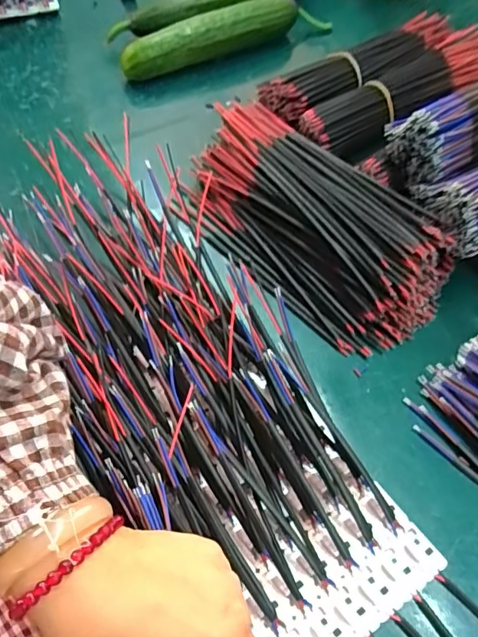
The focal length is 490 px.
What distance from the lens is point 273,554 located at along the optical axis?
0.902 feet

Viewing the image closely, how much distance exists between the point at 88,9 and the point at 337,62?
0.813 ft

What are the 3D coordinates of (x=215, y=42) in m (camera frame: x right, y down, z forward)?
(-0.021, -0.222, 0.530)

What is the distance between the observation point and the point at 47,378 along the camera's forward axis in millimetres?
237

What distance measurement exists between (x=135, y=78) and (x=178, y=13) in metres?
0.070

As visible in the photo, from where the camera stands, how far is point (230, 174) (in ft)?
1.397

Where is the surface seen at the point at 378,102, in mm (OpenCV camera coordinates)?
(114, -158, 475)

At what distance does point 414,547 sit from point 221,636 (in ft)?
0.509

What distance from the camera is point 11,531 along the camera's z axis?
0.178 meters

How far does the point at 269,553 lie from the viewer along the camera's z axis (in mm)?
275

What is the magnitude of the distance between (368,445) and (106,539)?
7.73 inches

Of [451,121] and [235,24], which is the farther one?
[235,24]

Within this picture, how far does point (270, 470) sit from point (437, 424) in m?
0.126

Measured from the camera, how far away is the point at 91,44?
0.536m

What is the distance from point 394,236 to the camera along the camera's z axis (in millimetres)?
382

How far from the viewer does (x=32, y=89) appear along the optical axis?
506mm

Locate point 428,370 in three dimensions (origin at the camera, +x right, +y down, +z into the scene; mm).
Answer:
(135, 44, 356)

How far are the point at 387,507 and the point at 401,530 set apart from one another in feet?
0.054

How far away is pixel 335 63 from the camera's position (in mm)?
500
